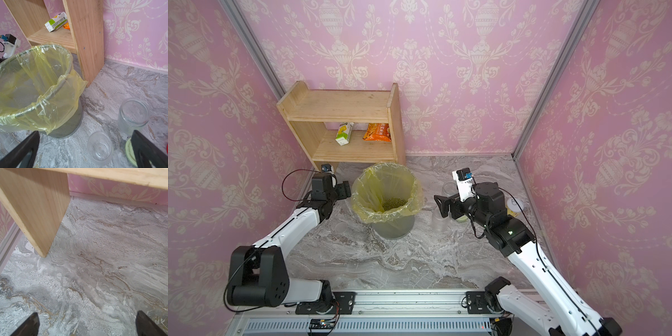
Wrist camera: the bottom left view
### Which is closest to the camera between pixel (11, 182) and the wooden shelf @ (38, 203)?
pixel (11, 182)

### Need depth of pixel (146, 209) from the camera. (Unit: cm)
roughly 35.7 cm

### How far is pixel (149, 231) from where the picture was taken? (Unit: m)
roughly 0.318 m

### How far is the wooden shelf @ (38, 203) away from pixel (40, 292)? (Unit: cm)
roughly 16.7 cm

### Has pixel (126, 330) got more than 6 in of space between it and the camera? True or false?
true

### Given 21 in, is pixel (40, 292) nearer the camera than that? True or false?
true

